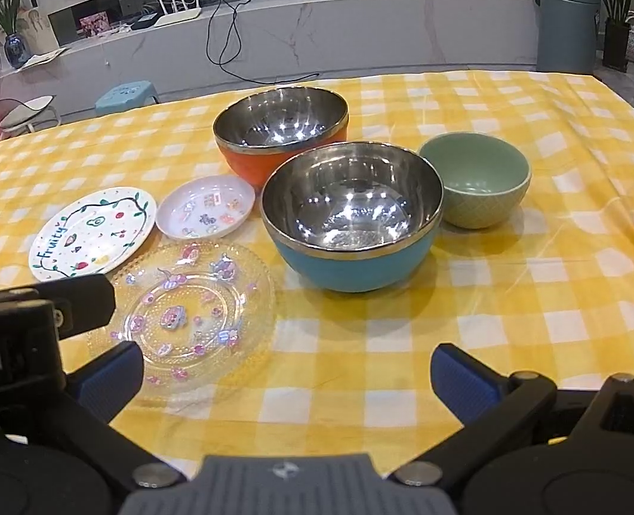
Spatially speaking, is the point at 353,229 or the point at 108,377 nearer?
the point at 108,377

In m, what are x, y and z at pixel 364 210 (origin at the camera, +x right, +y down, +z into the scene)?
(0.036, -0.035, 0.336)

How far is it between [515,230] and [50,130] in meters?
0.750

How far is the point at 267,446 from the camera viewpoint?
253 mm

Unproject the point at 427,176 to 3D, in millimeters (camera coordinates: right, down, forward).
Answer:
(81, -59, 317)

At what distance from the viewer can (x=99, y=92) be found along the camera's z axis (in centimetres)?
176.8

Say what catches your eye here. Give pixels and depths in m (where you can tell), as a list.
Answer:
- glass plate [188,310]
- blue bowl [353,214]: 0.337 m

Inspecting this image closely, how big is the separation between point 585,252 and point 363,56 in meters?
1.562

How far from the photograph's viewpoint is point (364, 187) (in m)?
0.340

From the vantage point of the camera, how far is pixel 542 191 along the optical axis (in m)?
0.395

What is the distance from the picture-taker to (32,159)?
0.599m

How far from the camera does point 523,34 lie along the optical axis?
4.999 ft

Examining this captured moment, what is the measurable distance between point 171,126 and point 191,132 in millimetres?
50

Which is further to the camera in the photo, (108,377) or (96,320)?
(96,320)

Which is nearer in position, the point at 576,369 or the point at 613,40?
the point at 576,369

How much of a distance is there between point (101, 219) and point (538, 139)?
0.485 m

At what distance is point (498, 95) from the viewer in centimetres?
54.1

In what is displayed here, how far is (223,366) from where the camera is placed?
29.1 centimetres
